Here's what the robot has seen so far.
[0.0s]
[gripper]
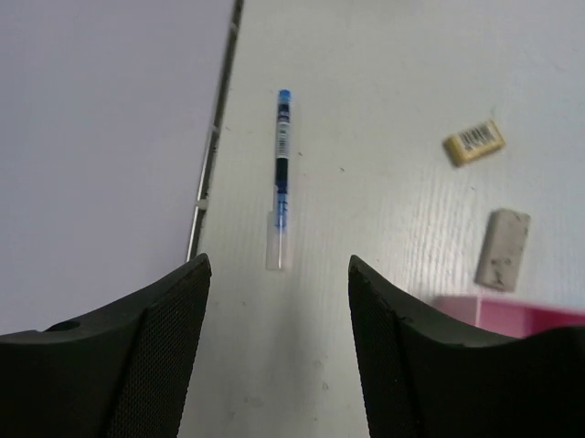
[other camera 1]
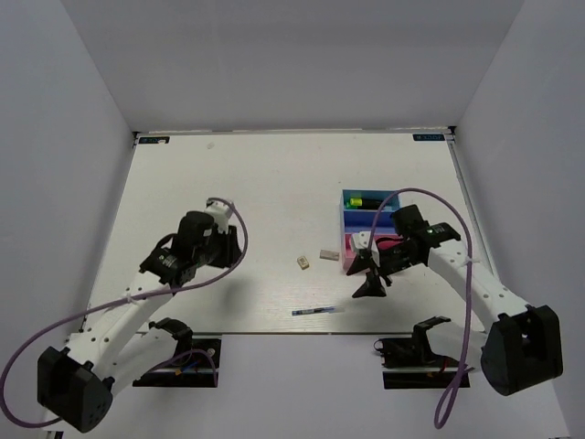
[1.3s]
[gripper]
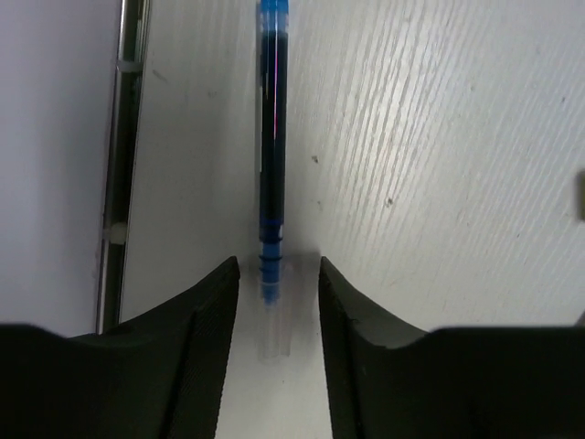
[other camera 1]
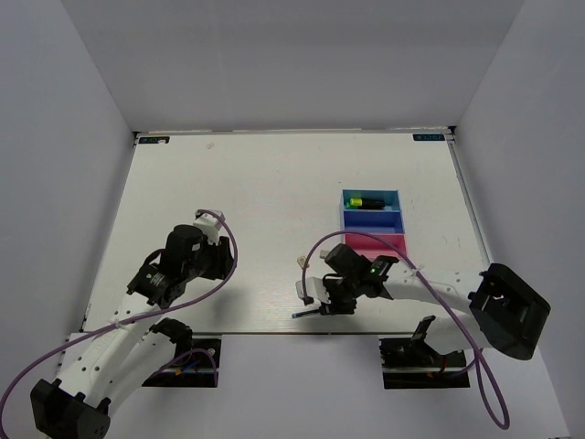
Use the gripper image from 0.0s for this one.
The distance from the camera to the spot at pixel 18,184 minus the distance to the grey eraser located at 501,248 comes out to 0.067 m.
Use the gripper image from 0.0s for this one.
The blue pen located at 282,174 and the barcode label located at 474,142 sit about 0.139 m from each other.
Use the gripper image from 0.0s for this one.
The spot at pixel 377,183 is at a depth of 0.267 m.
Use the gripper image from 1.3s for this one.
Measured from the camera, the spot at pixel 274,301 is 0.153 m away.
